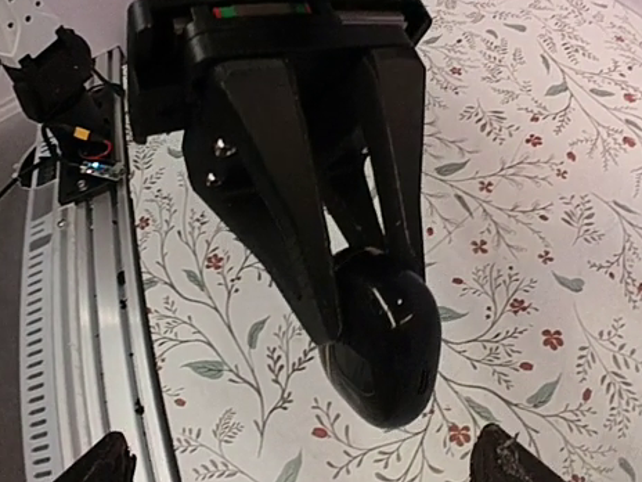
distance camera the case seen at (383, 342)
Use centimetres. 11.8 cm.
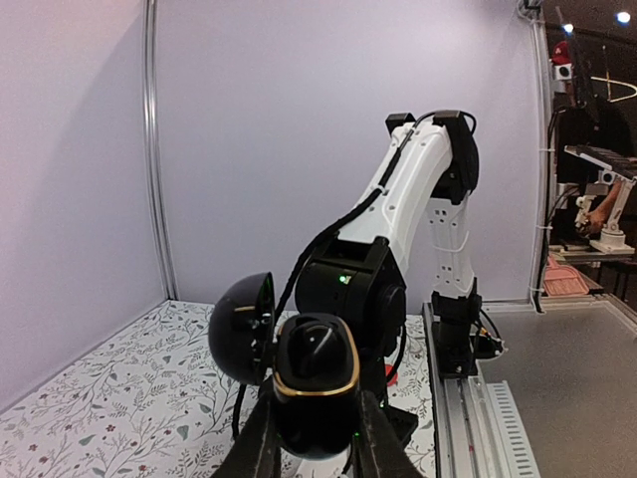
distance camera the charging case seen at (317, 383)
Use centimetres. 7.3 cm.
